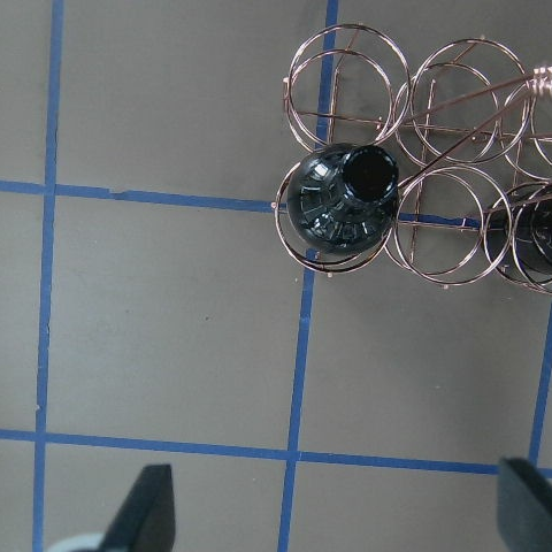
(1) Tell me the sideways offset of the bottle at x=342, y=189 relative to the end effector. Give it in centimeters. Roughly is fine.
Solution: 1 cm right to line up with the bottle at x=342, y=189.
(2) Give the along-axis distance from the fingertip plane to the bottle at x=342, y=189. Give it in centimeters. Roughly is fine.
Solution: Close to 10 cm.
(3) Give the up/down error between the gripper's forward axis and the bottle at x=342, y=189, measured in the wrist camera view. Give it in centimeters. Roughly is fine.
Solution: Looks like 9 cm up.
